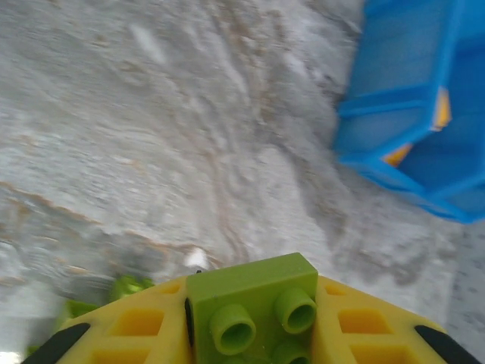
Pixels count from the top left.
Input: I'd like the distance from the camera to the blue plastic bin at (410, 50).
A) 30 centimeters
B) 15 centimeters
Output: A
